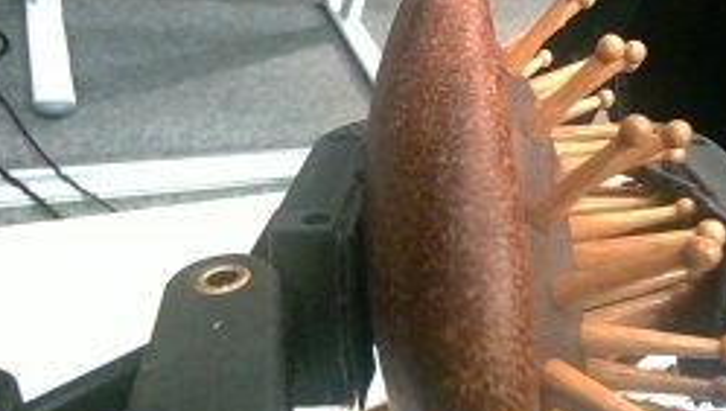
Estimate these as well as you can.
**If you measured from the camera, would the spot at <24, 298> or the spot at <179, 4> be closer?
(A) the spot at <179, 4>
(B) the spot at <24, 298>**
B

**If you measured from the camera, would the spot at <447, 176> or the spot at <319, 91> be closer?
(A) the spot at <447, 176>
(B) the spot at <319, 91>**
A

**If you measured from the camera, would the spot at <263, 112> or the spot at <517, 307> be closer?
(A) the spot at <517, 307>
(B) the spot at <263, 112>**
A

**For this image, determine the depth of the spot at <310, 59>.
(A) 1.07 m
(B) 1.61 m
(C) 2.43 m
(D) 3.66 m**
B

